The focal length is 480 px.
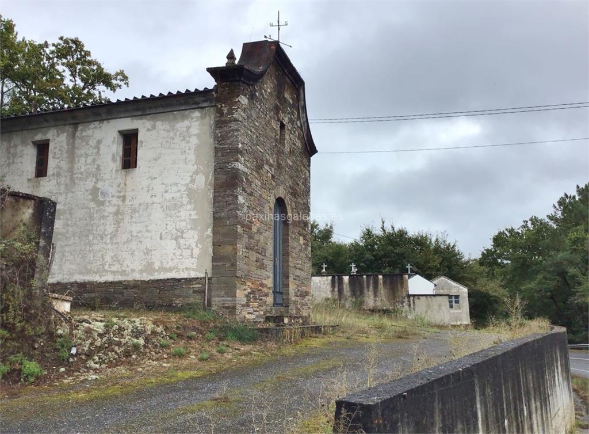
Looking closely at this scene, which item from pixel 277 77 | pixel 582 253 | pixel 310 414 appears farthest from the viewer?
pixel 582 253

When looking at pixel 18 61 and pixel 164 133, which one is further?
pixel 18 61

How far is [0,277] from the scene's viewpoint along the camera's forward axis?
6.96 metres

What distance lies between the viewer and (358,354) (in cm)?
992

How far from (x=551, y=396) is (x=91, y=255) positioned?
10.4 metres

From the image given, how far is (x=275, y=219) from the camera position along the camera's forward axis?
45.9 feet

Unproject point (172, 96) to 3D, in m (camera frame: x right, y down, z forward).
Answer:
(-3.03, -3.01, 12.00)

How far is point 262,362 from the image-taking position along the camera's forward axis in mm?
8812

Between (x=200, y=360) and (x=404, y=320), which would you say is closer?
(x=200, y=360)

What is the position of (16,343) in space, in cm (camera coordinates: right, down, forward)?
(-392, 178, 680)

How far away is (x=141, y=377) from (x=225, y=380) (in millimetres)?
1244

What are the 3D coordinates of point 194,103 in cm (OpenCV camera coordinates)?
(-249, -282, 1200)

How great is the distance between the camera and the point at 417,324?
70.8 feet

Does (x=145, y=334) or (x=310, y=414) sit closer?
(x=310, y=414)

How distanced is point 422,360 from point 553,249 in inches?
1639

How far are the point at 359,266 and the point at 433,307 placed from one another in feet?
32.0

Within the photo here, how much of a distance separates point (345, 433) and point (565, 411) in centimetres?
766

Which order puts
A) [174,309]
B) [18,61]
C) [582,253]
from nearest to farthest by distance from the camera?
[174,309]
[18,61]
[582,253]

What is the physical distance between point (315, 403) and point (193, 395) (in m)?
1.60

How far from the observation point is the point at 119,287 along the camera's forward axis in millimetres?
11672

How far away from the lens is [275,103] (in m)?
14.2

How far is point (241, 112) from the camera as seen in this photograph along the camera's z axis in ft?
38.7

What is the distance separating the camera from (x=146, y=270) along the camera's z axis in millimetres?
11586
